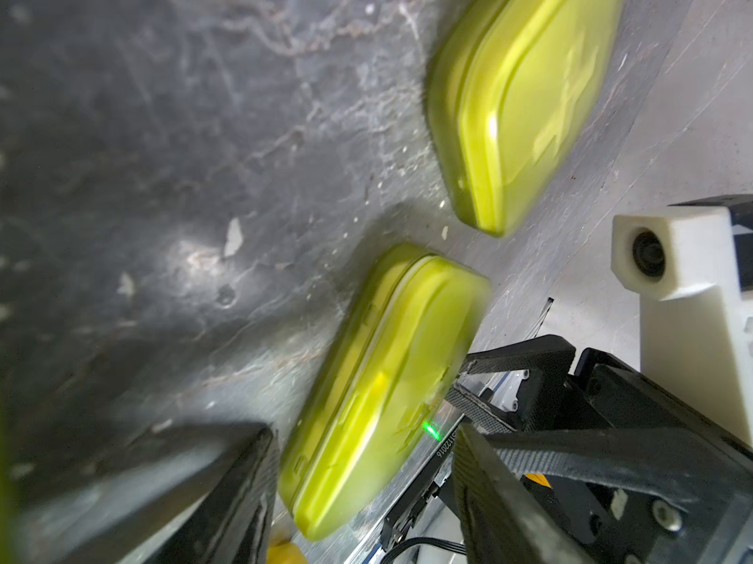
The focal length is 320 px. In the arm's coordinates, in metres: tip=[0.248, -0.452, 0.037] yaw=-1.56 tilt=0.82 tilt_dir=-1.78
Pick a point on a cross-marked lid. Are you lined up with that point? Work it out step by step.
Cross-marked lid: pixel (521, 65)
Going straight down, the gripper lands at: (364, 448)
Offset right in the image ~ 0.047 m
Offset up in the image ~ 0.090 m
Image right, in the arm's axes = (cos(yaw), sin(yaw)) = (cos(-1.56), sin(-1.56)) = (0.011, -1.000)
Image up, in the arm's axes = (-sin(yaw), cos(yaw)) = (1.000, 0.011)
Move = offset right * image right + offset up * image up = 0.047 * (0.011, -1.000) + 0.090 * (1.000, 0.011) = (0.091, -0.046) m
Target = tip + move = (0.248, -0.452) + (0.091, -0.046) = (0.339, -0.498) m
Distance to move = sqrt(0.091**2 + (-0.046)**2) = 0.102 m
Lined up (within 0.02 m)? 0.102 >= 0.02, so no
